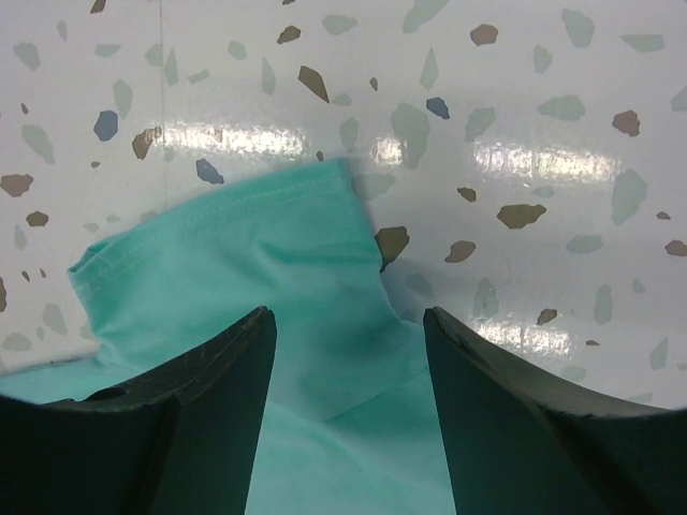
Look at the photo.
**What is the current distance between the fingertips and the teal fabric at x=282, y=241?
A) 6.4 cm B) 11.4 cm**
A)

